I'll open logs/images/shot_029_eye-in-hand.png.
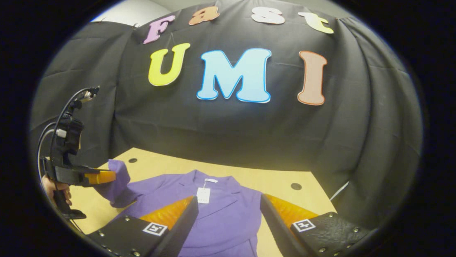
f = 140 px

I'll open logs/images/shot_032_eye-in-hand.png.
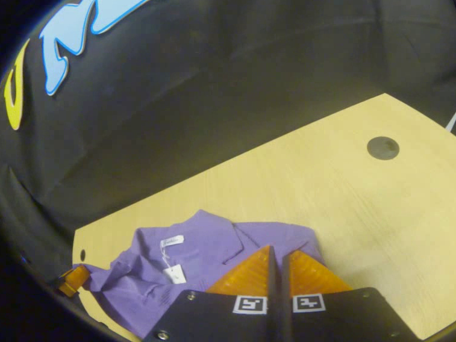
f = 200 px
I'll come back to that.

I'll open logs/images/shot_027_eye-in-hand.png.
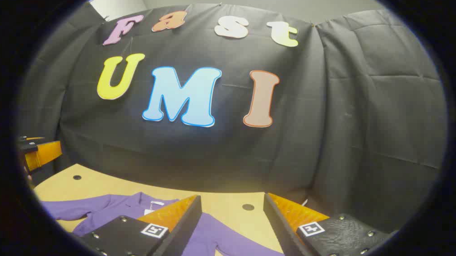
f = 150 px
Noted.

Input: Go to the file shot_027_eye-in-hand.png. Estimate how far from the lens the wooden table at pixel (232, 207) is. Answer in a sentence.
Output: The distance between the camera and the wooden table at pixel (232, 207) comes out to 53.2 centimetres.
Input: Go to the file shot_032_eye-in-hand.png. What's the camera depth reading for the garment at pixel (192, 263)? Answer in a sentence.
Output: From the lens, the garment at pixel (192, 263) is about 26.0 centimetres away.
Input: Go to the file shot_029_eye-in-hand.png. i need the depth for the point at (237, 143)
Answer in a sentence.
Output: The point at (237, 143) has a depth from the camera of 64.3 centimetres.
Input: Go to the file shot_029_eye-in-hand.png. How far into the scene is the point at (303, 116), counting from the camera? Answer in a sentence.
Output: Measured from the camera, the point at (303, 116) is 56.1 centimetres away.
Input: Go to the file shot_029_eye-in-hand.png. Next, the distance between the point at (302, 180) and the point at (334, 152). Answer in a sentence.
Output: The point at (302, 180) and the point at (334, 152) are 25.4 centimetres apart.
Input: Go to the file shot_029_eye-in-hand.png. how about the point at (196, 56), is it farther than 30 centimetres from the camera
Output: yes
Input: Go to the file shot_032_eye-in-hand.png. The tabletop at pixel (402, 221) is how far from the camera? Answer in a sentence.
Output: From the lens, the tabletop at pixel (402, 221) is about 15.2 centimetres away.
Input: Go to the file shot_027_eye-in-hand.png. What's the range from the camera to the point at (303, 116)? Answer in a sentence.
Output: Seen from the camera, the point at (303, 116) lies at a depth of 67.0 centimetres.
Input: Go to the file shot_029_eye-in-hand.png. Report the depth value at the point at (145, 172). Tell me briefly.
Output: The point at (145, 172) sits 49.1 centimetres from the camera.
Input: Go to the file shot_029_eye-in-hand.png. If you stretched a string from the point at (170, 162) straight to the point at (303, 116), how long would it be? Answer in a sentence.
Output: The segment joining the point at (170, 162) and the point at (303, 116) has a length of 71.9 centimetres.
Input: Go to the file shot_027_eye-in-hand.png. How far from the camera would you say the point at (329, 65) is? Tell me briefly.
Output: The depth of the point at (329, 65) is 64.0 centimetres.
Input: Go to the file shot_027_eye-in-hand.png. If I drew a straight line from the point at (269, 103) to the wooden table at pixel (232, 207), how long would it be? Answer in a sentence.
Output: The point at (269, 103) and the wooden table at pixel (232, 207) sit about 57.4 centimetres from each other.
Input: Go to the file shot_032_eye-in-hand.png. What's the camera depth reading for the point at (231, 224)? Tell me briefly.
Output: The point at (231, 224) is at a depth of 26.1 centimetres.
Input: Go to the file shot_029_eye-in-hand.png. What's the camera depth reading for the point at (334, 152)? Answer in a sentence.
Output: The distance between the camera and the point at (334, 152) comes out to 52.9 centimetres.
